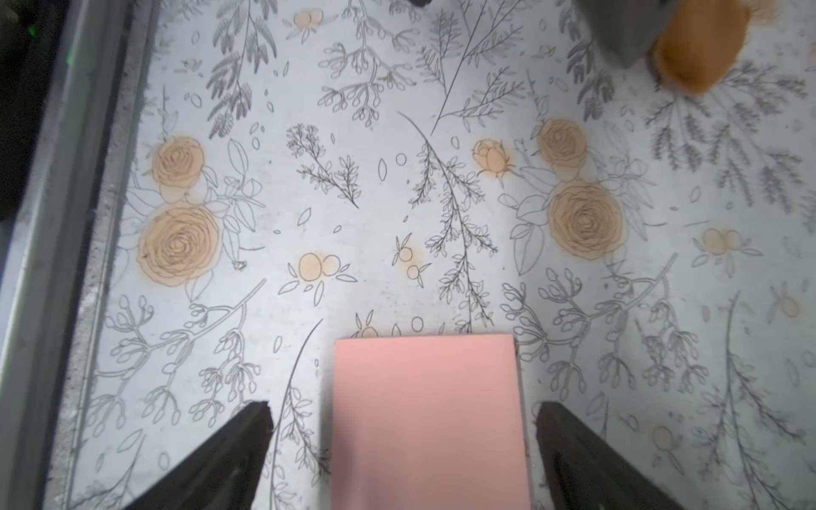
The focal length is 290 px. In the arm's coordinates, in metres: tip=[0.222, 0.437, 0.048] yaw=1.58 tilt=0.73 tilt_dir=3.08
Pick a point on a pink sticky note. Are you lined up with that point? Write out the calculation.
Pink sticky note: pixel (426, 415)
Where the gripper would land, going straight down: (402, 402)
Gap right in the picture ≈ 0.011 m
Gap up in the picture ≈ -0.005 m
Picture right, in the arm's axes = (cos(yaw), sin(yaw)) = (cos(1.58), sin(1.58)) = (-0.009, 1.000)
Picture up, in the arm's axes = (-sin(yaw), cos(yaw)) = (-1.000, -0.009)
Move = gap right × picture right + gap up × picture up = 0.011 × (-0.009, 1.000) + (-0.005) × (-1.000, -0.009) = (0.005, 0.011) m
New position = tip + move = (0.222, 0.437) + (0.005, 0.011) = (0.227, 0.448) m
Length of the move = √(0.005² + 0.011²) = 0.012 m
Lined up (within 0.02 m)? 0.012 < 0.02, so yes
